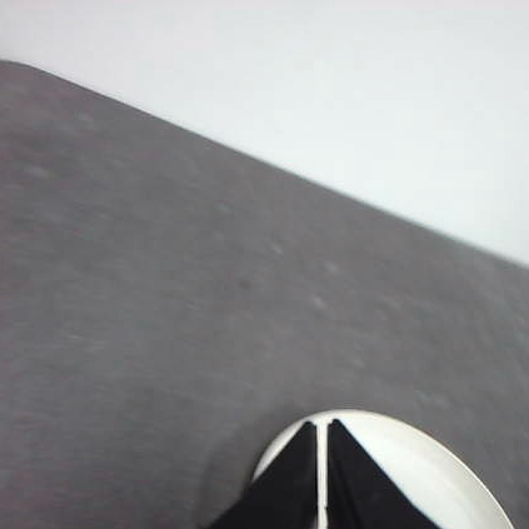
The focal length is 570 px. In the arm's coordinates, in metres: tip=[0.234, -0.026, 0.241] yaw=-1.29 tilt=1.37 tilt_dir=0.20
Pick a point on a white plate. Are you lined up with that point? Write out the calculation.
White plate: at (439, 502)
Going straight down, the gripper lands: below the picture
Offset right in the picture ~ 0.180 m
Offset up in the picture ~ 0.185 m
Picture right, in the arm's axes = (cos(yaw), sin(yaw)) = (cos(-1.29), sin(-1.29)) = (0.277, -0.961)
Picture up, in the arm's axes = (-sin(yaw), cos(yaw)) = (0.961, 0.277)
Move = offset right * picture right + offset up * picture up = 0.180 * (0.277, -0.961) + 0.185 * (0.961, 0.277) = (0.228, -0.122) m
New position = tip + move = (0.234, -0.026) + (0.228, -0.122) = (0.462, -0.148) m
Length of the move = sqrt(0.228**2 + (-0.122)**2) = 0.259 m
Lined up (within 0.02 m)? 0.259 >= 0.02, so no
